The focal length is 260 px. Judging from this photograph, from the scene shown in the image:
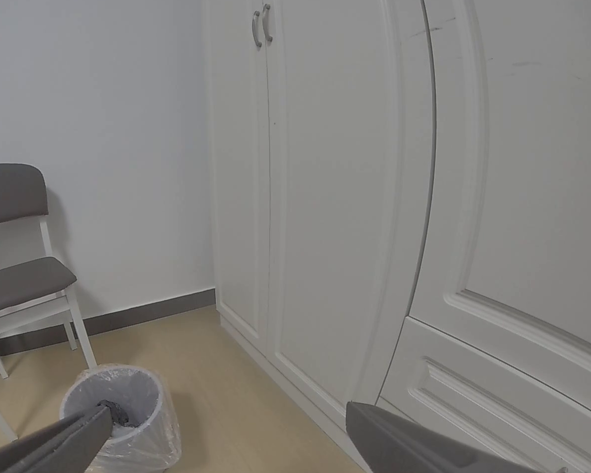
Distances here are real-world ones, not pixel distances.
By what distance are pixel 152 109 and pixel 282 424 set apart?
4.179 feet

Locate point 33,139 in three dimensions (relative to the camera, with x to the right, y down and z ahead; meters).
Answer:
(-0.941, -0.433, 0.634)

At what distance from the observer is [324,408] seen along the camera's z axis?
591 millimetres

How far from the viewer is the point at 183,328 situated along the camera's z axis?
41.39 inches

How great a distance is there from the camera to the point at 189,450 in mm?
481

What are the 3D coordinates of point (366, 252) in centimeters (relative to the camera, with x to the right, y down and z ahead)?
(13.1, 2.8, 48.3)

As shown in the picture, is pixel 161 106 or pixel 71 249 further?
pixel 161 106

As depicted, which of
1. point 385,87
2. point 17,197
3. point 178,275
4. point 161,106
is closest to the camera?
point 385,87

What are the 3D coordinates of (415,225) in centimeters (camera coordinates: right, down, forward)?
(18.9, -2.2, 40.6)

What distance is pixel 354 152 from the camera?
47.5 cm

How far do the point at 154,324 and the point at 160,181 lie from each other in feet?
2.22

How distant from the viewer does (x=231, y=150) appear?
0.80 m

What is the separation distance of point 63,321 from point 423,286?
3.957 ft

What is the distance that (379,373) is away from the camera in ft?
1.54

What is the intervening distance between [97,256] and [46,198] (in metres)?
0.33

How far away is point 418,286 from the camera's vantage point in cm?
40.6

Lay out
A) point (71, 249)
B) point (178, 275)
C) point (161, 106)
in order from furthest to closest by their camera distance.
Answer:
1. point (178, 275)
2. point (161, 106)
3. point (71, 249)

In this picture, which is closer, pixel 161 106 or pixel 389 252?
pixel 389 252

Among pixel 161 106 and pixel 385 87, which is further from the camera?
pixel 161 106

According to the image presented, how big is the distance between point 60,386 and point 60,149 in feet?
3.01

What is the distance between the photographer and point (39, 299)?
0.41 meters

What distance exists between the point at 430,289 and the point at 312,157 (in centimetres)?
33.9

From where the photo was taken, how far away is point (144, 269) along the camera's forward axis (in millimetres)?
1028
